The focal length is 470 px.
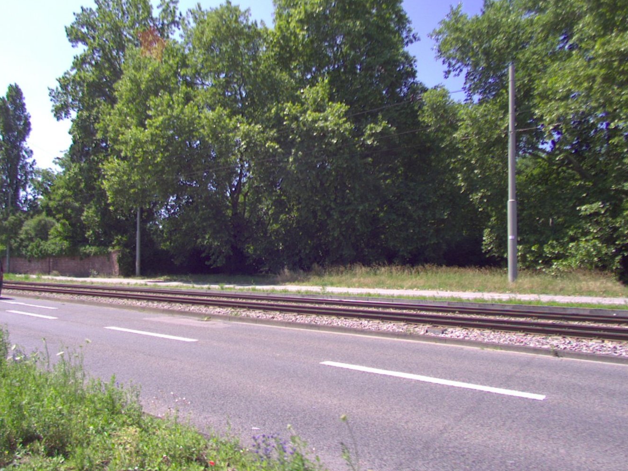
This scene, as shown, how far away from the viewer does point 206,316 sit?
13.6m

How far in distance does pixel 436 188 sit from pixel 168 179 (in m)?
19.0

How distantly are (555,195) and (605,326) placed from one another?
1908 cm

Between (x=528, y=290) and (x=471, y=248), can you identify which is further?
(x=471, y=248)

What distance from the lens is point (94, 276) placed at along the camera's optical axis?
130 ft

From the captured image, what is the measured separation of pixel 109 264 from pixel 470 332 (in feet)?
115

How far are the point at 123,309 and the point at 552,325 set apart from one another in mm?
12856

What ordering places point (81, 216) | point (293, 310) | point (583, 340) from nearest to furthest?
point (583, 340)
point (293, 310)
point (81, 216)

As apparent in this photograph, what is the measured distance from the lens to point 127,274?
37.8 metres

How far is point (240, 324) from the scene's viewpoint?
12353mm

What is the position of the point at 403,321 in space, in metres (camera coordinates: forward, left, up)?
(12.00, -2.18, -2.07)

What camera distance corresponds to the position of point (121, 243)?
128 ft

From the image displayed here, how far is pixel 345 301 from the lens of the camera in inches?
714

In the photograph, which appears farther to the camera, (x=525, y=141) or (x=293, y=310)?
(x=525, y=141)

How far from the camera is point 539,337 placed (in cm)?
989

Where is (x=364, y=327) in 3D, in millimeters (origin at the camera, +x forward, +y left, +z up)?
(11375, -1171, -2132)

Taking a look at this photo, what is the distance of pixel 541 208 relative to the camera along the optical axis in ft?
92.4

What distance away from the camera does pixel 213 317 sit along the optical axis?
527 inches

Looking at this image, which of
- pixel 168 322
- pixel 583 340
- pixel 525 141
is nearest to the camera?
pixel 583 340

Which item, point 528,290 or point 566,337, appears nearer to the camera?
point 566,337

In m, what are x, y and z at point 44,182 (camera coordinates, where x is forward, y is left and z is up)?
(63.34, 38.19, 7.43)

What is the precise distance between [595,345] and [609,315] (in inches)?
220

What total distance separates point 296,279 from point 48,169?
52.8 meters
